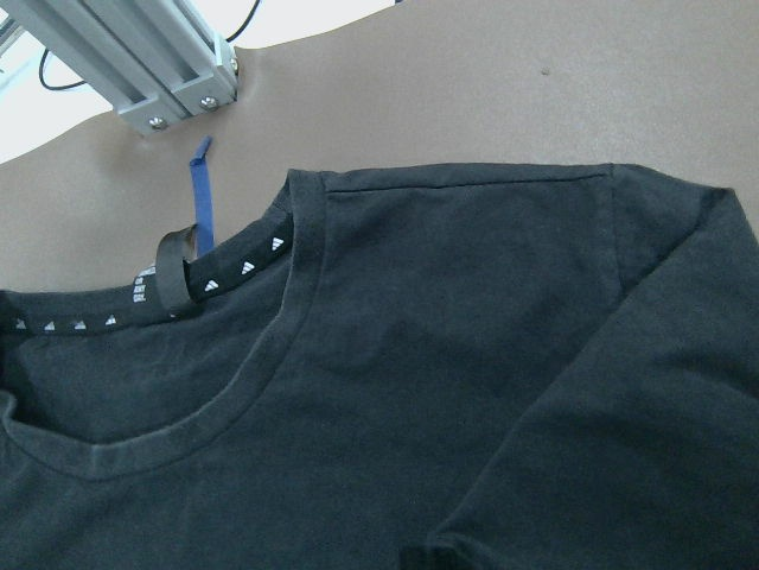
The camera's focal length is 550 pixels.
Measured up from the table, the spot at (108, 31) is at 7.0 centimetres.
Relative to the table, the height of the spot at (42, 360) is 0.0 centimetres.
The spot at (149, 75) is 4.0 centimetres above the table.
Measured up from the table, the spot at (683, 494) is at 1.6 centimetres.
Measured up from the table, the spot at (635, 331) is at 1.7 centimetres.
